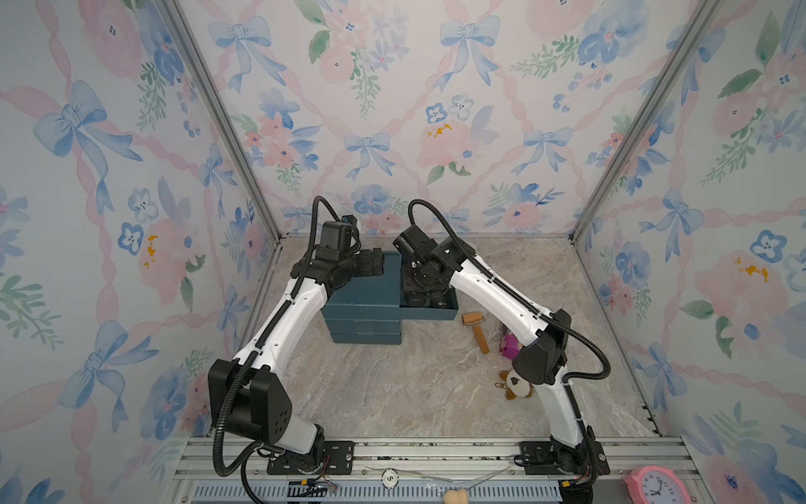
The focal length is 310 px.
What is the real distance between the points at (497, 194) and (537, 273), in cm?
31.9
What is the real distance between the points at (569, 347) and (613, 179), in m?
0.570
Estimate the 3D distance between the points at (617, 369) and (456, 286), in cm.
65.8
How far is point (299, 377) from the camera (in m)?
0.887
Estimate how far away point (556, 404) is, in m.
0.601
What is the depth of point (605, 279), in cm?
109.5
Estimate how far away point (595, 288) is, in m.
1.143
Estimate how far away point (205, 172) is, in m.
0.854
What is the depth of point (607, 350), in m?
0.945
